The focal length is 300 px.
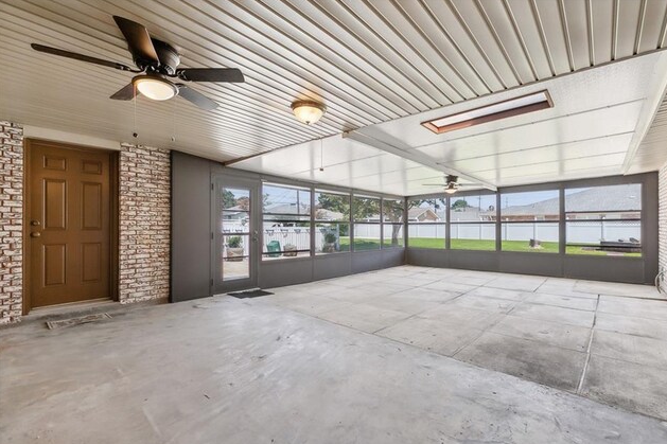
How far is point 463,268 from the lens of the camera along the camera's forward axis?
10024mm

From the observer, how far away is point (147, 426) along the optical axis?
2.04 meters

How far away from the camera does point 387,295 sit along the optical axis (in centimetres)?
624

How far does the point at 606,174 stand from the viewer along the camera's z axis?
24.2 ft

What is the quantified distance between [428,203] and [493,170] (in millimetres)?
4466

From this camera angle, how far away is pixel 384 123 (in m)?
3.90

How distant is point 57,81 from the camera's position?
9.48 ft

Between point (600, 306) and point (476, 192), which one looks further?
point (476, 192)

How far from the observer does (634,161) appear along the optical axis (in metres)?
5.92

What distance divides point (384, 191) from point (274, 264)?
4.83m

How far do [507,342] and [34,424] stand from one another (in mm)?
4342

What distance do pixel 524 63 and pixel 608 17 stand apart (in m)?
0.57

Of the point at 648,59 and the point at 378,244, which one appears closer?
the point at 648,59

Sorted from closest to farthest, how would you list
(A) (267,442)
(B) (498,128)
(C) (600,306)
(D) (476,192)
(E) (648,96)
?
(A) (267,442) → (E) (648,96) → (B) (498,128) → (C) (600,306) → (D) (476,192)

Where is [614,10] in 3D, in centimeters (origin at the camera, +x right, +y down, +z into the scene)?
(172, -130, 186)

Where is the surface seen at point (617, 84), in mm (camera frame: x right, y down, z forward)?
(2623, -1271, 2791)

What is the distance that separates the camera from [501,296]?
607cm

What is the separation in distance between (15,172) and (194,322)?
3.08m

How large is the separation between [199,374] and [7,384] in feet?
4.99

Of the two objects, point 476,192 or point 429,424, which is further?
point 476,192

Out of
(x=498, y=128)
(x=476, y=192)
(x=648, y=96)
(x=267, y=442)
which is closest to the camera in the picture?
(x=267, y=442)

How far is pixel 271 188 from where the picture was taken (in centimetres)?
727

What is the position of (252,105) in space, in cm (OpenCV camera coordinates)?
(-90, -130, 340)
